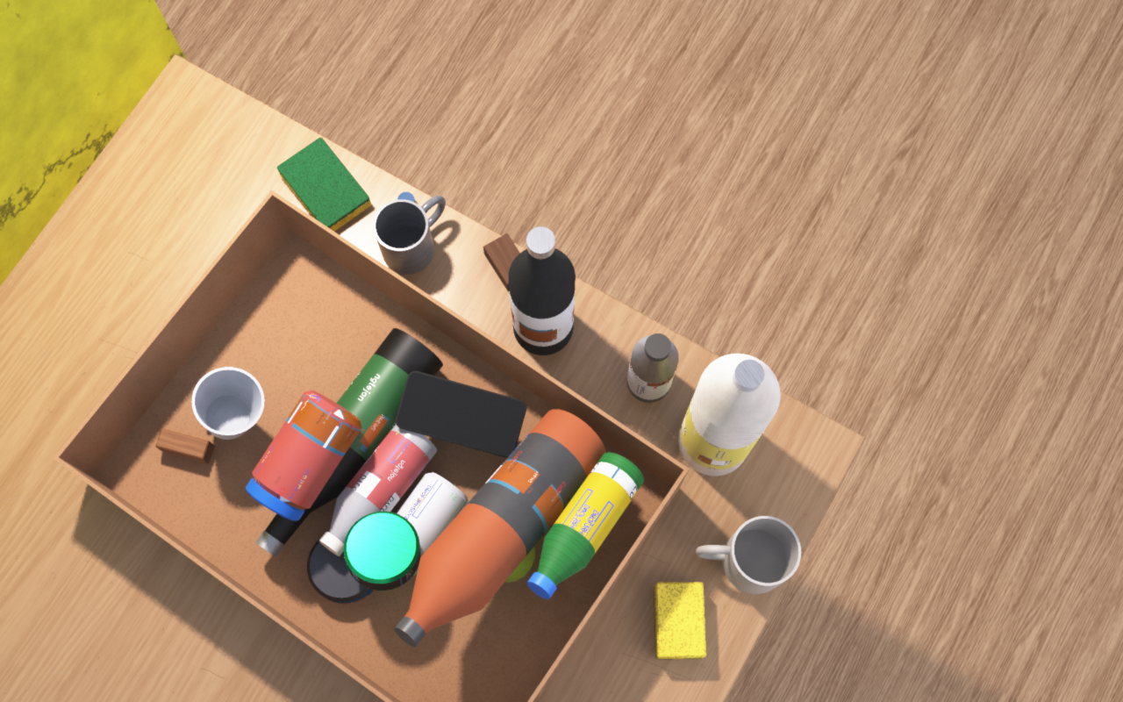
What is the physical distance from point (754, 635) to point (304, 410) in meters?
0.588

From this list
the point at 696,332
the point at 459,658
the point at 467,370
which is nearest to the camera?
the point at 459,658

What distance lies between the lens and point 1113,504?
240.8 centimetres

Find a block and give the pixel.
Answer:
(501, 256)

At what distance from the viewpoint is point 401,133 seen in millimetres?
2611

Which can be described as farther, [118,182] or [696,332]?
[696,332]

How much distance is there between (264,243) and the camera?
1.645m

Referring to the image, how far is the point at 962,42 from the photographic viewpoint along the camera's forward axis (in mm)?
2674

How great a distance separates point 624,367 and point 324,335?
1.244 ft

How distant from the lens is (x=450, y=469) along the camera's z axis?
1.608m

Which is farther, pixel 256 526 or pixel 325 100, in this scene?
pixel 325 100

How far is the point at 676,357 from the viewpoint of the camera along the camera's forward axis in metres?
1.535

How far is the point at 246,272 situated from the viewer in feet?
5.412

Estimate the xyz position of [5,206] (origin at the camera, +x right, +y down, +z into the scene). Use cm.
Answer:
(-67.4, -17.5, 159.7)

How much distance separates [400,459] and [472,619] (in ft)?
0.686

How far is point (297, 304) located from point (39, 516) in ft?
1.315

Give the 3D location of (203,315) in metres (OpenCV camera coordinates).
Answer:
(-0.438, -0.043, 1.610)

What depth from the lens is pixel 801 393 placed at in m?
2.464
